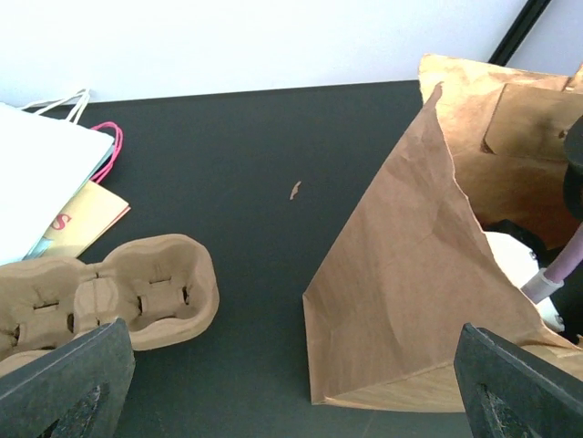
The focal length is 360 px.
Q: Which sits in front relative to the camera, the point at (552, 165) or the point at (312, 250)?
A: The point at (552, 165)
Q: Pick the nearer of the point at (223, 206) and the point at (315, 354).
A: The point at (315, 354)
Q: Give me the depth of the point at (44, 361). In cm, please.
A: 6.9 cm
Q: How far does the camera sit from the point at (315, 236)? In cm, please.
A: 48.4 cm
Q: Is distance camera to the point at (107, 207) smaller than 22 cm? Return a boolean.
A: False
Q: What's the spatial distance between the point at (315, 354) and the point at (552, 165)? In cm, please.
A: 25.7 cm
